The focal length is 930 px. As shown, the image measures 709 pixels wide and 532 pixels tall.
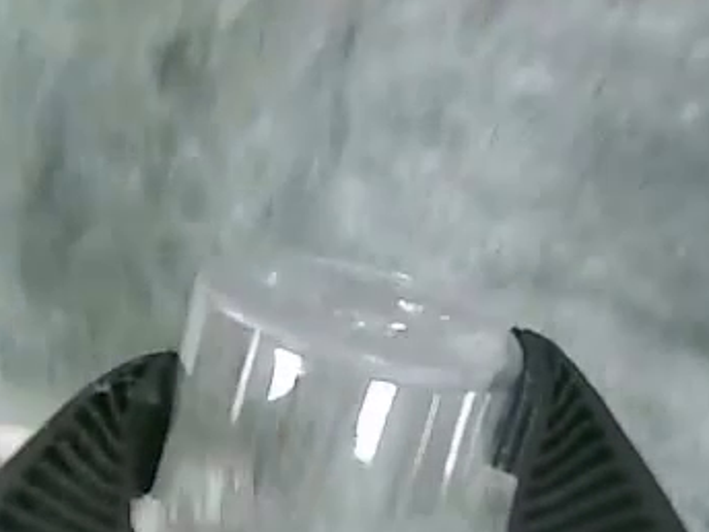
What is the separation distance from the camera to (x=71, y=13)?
0.25 meters

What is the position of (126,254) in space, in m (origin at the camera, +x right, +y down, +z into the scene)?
(-0.059, -0.003, 0.240)

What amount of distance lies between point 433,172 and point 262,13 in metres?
0.06

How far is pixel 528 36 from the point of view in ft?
0.68

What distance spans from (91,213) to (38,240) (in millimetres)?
18

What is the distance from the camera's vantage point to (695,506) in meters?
0.19

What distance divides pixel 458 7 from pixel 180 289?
97 millimetres

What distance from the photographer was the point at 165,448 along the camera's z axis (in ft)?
0.41

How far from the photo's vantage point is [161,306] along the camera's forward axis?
0.773 ft

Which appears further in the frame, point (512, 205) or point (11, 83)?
point (11, 83)

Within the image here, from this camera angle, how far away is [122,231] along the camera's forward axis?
24.1 cm

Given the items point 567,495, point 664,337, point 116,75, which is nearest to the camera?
point 567,495

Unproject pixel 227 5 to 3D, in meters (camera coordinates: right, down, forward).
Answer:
(-0.032, -0.067, 0.235)

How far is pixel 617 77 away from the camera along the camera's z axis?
0.20 meters

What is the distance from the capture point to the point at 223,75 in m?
0.23

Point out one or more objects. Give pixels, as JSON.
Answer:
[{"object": "clear bottle", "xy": [343, 502]}]

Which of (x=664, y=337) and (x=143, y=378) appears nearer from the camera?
(x=143, y=378)
